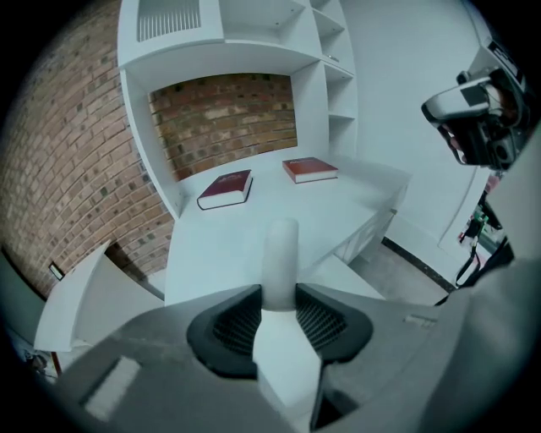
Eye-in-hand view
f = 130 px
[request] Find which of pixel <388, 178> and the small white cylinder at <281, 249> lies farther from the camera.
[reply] Pixel <388, 178>
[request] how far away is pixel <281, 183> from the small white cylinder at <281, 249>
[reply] Roughly 36.7 cm
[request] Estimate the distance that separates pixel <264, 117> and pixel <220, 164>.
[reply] Roughly 35.9 cm
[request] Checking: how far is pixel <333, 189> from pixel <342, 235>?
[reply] Roughly 19.7 cm
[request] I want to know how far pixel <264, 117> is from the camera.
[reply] Roughly 59.4 cm
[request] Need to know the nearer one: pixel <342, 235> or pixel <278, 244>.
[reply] Pixel <278, 244>
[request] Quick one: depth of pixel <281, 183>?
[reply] Roughly 44.9 cm
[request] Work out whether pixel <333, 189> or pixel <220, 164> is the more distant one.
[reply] Pixel <220, 164>
